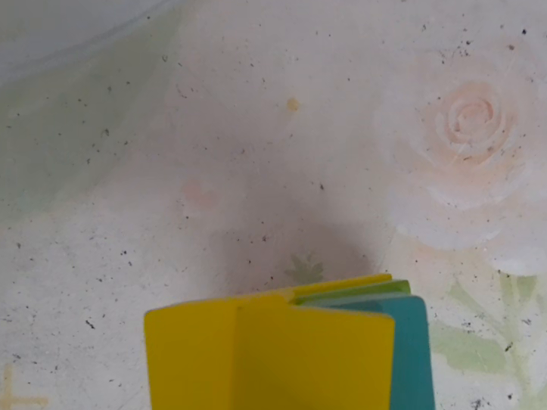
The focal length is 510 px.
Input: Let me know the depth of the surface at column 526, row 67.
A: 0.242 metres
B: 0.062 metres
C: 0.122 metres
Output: A
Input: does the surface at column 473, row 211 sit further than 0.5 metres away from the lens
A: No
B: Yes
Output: A
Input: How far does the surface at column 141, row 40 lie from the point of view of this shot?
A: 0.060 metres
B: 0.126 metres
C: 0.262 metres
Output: C
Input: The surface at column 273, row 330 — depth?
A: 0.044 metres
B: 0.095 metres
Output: B
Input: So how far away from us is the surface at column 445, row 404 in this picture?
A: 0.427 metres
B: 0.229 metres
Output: B
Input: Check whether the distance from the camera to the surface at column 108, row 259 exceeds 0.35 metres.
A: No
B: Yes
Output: A
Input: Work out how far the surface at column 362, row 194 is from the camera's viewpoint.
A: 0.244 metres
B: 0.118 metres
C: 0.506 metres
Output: A
